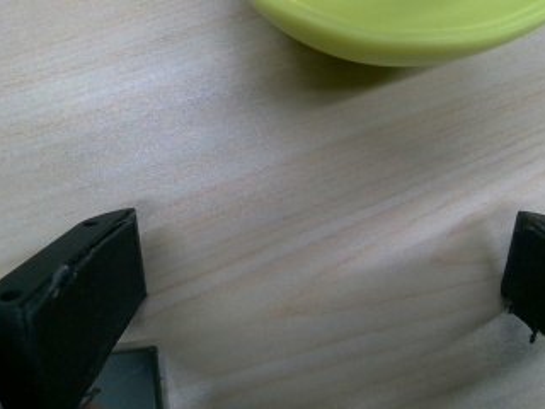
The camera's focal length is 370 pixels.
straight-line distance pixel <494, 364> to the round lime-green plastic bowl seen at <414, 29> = 3.4 inches.
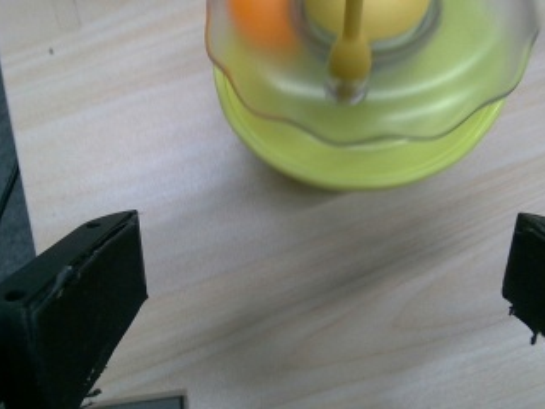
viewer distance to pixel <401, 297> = 5.1 inches.
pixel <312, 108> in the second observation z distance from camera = 3.4 inches.
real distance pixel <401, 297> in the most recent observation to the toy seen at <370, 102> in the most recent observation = 3.0 inches.
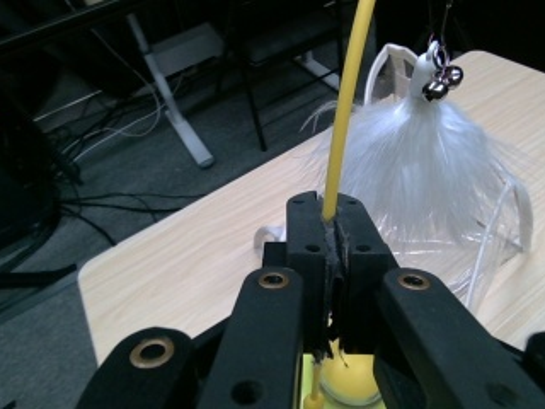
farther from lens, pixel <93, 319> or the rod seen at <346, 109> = Pixel <93, 319>.
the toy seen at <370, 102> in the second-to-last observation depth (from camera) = 3.4 inches.
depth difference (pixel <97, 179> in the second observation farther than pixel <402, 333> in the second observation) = 0.8 inches.
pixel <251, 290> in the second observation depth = 5.3 inches.
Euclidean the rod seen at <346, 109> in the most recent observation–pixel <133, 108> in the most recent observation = 87.5 inches.
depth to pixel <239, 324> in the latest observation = 2.4 inches.
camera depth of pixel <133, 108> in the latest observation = 82.9 inches.
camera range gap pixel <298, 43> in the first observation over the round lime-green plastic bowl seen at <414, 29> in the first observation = 1.7 inches.
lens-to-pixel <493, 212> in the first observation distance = 3.9 inches.
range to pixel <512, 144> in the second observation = 5.6 inches.
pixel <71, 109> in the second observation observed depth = 6.2 inches.
